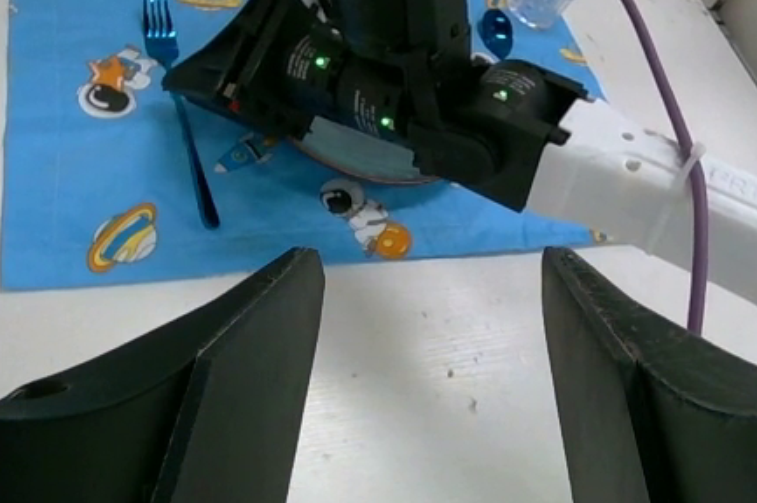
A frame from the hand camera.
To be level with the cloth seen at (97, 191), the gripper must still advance 20.1 cm.
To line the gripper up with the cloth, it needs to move 23.1 cm left.
